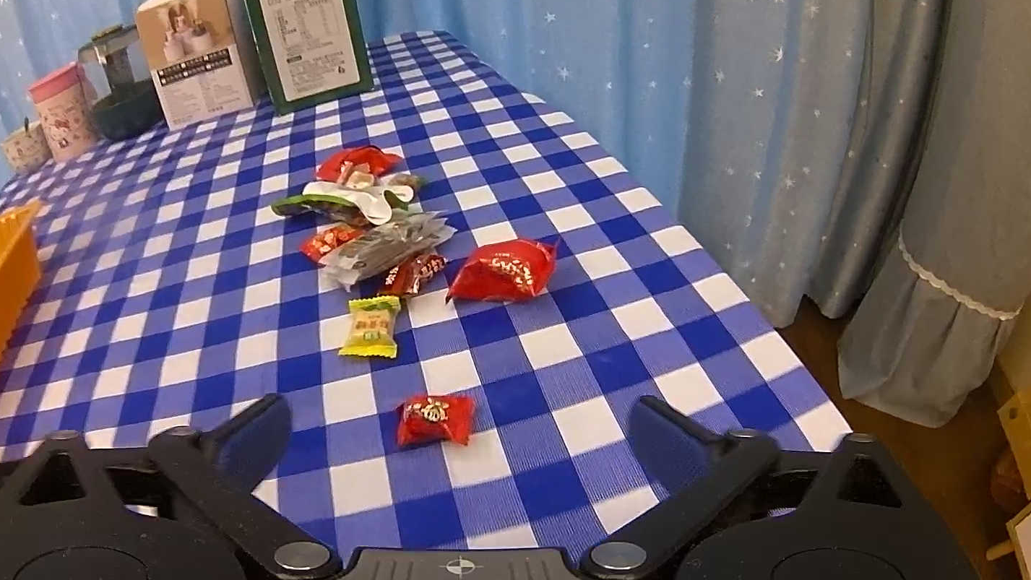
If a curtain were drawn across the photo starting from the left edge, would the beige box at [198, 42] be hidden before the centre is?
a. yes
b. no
a. yes

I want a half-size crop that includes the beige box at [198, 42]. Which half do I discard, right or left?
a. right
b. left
a. right

